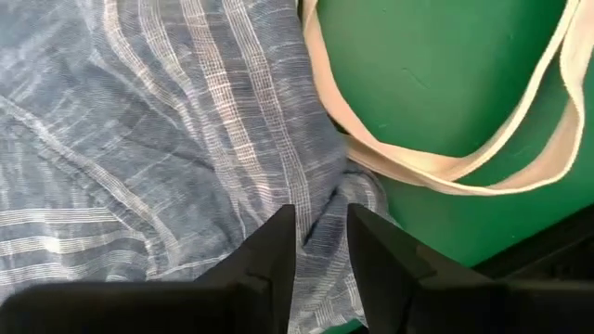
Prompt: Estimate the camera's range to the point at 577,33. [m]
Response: 0.137 m.

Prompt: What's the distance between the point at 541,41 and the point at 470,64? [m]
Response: 0.035 m.

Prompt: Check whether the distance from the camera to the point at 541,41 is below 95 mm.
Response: No.

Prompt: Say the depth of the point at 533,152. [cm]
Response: 16.6 cm.

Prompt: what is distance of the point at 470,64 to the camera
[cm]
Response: 15.7 cm.

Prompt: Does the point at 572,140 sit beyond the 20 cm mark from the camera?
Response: No.

